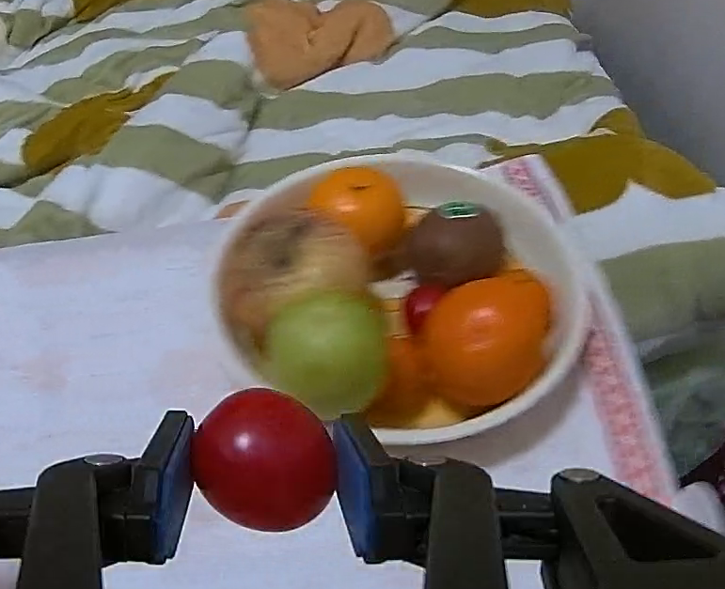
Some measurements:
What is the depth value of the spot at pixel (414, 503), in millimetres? Around 104 millimetres.
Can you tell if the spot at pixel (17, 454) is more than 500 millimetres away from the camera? No.
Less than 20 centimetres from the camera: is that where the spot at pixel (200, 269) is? No.
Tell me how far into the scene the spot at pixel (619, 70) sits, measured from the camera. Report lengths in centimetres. Around 113.8 centimetres.
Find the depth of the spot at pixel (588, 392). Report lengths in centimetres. Around 34.8 centimetres.
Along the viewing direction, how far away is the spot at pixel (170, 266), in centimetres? Around 41.2 centimetres.
